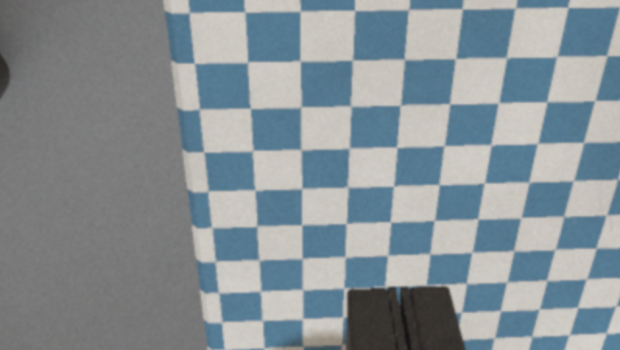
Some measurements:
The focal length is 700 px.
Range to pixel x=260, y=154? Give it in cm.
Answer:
Maybe 21 cm.
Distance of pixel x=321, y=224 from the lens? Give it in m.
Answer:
About 0.23 m from the camera.
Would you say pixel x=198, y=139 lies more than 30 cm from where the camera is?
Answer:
No.
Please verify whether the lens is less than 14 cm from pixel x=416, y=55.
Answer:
No.
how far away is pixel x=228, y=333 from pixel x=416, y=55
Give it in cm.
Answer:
approx 12 cm
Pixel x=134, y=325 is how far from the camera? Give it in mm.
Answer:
1157 mm.
